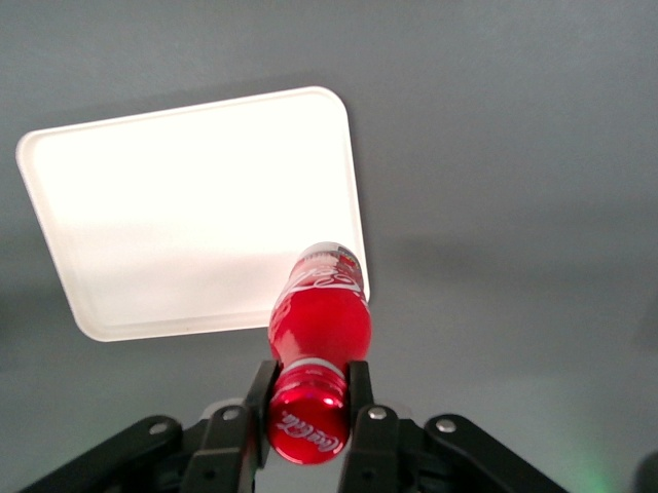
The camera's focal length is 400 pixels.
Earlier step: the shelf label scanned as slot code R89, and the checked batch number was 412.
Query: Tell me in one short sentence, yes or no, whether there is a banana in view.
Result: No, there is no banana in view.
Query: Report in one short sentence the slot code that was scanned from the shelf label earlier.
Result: The scanned slot code was R89.
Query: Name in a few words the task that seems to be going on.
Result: Moving a bottle to or from a tray
Query: From this vantage point, how far off is the coke bottle at <320, 320>?
Result: The camera depth at the coke bottle at <320, 320> is 17.8 centimeters.
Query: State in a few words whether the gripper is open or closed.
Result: Closed around an object
Query: For my depth test, please say which of the surface at <241, 452> and the surface at <335, 464> is the farther object.
Result: Of the surface at <241, 452> and the surface at <335, 464>, the one with the larger depth is the surface at <335, 464>.
